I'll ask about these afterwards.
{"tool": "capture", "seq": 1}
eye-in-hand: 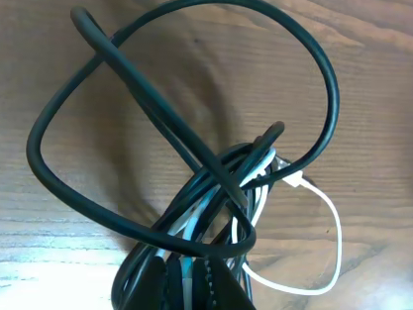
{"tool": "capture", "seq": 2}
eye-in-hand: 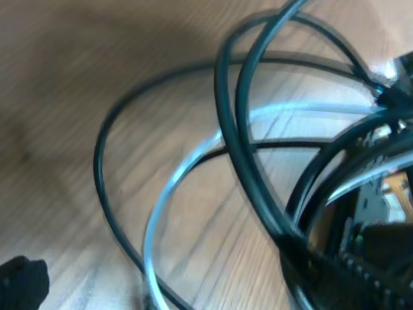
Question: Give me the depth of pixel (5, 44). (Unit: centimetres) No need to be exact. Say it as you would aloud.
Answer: Nineteen centimetres.

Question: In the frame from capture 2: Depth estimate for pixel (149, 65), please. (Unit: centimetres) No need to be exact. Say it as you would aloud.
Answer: Twenty-six centimetres.

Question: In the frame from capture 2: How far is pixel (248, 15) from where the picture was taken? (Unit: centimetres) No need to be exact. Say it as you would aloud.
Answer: Thirty-eight centimetres.

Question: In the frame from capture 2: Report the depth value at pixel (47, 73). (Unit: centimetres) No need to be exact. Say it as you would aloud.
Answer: Twenty-one centimetres.

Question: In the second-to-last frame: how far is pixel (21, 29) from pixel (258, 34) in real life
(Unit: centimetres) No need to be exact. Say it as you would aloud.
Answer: Seventeen centimetres.

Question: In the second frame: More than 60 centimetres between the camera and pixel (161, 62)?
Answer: No.

